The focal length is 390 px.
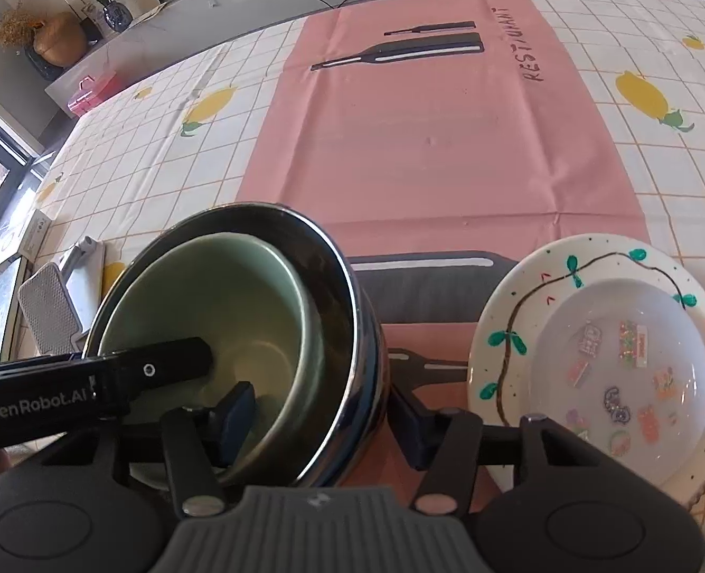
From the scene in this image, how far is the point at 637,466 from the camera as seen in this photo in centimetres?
12.8

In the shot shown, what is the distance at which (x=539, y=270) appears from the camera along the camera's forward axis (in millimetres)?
179

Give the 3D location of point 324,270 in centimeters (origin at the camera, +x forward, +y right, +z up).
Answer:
(12.5, -0.9, 0.5)

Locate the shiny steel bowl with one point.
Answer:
(338,280)

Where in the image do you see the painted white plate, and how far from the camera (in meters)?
[511, 311], 0.175 meters

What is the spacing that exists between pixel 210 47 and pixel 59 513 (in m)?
2.00

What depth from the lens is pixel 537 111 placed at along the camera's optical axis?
257 mm

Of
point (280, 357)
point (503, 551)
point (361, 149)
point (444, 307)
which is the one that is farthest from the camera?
point (361, 149)

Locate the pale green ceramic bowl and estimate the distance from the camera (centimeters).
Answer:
(221,311), 15.0 centimeters

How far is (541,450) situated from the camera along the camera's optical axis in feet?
0.23

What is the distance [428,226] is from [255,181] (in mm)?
148

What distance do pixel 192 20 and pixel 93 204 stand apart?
1571 millimetres

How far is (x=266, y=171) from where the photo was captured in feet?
1.00

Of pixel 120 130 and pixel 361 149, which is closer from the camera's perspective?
pixel 361 149

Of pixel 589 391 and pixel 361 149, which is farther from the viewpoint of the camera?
pixel 361 149

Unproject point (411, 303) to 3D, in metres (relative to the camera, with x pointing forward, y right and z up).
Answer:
(0.216, 0.032, -0.009)

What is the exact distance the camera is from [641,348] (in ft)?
0.49

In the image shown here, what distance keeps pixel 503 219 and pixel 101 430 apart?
223 mm

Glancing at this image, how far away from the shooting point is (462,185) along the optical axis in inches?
9.59

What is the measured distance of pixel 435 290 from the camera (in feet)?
0.71
